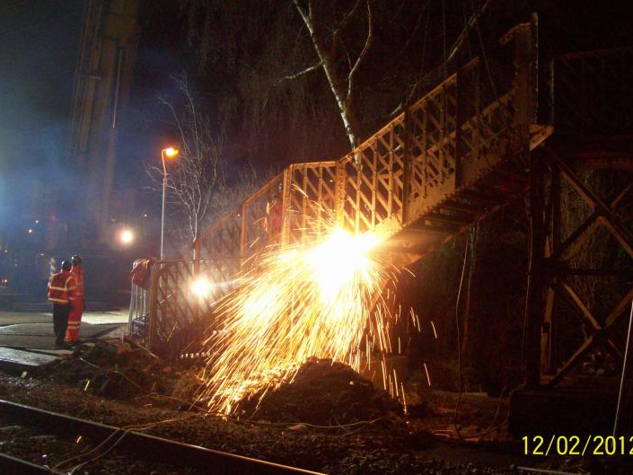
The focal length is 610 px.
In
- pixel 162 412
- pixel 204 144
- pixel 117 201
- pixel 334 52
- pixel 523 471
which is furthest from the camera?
pixel 117 201

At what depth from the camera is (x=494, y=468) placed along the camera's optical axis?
5964mm

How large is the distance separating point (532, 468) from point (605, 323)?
6.25 ft

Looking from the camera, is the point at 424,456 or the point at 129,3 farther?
the point at 129,3

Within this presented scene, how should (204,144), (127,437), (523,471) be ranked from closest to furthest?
(523,471), (127,437), (204,144)

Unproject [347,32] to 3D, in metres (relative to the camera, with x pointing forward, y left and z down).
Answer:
(16.37, -0.84, -5.44)

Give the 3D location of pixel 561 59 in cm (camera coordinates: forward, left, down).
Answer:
(756, -302, -219)

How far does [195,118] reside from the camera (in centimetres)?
2602

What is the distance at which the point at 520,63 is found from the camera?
293 inches

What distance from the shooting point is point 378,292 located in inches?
417

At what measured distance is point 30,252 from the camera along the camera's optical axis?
33.0 m

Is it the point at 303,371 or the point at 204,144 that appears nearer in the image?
the point at 303,371

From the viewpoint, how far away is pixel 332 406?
806 centimetres

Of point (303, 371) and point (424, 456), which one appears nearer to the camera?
point (424, 456)

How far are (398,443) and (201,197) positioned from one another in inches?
794

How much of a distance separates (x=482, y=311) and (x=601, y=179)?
13.6ft

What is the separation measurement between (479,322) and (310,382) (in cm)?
739

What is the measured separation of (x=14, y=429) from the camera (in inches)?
313

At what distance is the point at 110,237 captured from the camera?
30.4 meters

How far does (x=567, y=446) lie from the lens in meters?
6.67

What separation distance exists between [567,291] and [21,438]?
6.81 metres

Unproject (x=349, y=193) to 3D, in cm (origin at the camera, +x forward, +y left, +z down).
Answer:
(1021, -55, -73)

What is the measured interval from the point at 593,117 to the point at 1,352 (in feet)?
38.7
